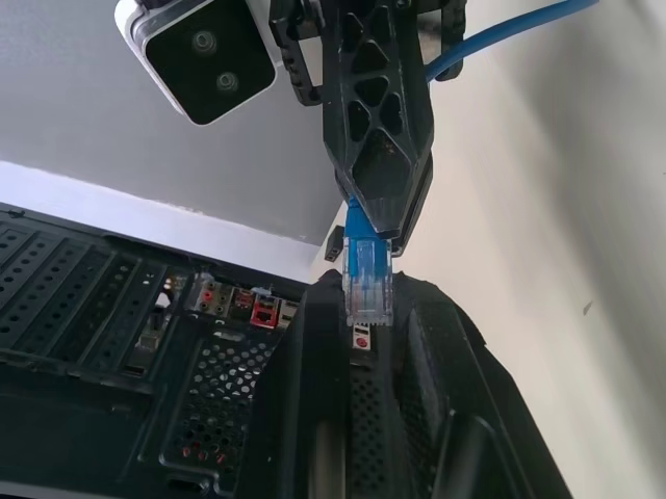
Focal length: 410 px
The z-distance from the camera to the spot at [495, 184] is 25.9 centimetres.
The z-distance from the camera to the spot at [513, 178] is 24.3 centimetres.
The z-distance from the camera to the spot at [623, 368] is 14.5 centimetres.
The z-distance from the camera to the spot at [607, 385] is 14.9 centimetres.
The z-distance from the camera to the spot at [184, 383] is 24.8 centimetres.
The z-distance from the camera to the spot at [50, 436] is 20.5 centimetres.
